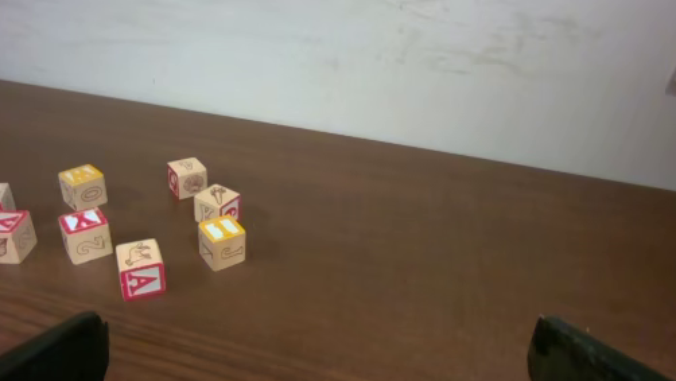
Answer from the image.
Tell me the depth offset from the point at column 244, row 287 to the point at column 669, row 98. In centimeters, please. Answer: 22.3 cm
Find the depth of the point at column 546, row 4. In centimeters, please. Answer: 53.6 cm
distance camera the point at column 125, row 269
In centimeters, please. Answer: 30.6 cm
Taking the point at column 97, row 338 as the reference, how far behind it is the point at column 564, row 171 in depth, in centimeters? Answer: 54.9 cm
Depth to the point at column 392, row 271, please. In centimeters, please. Answer: 39.6 cm
